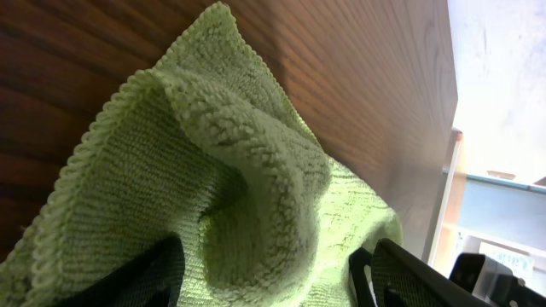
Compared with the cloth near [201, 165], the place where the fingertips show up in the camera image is lower.
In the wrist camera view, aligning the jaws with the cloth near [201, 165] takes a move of 0.023 m to the left and 0.028 m up.
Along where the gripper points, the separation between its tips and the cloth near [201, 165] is 0.010 m.
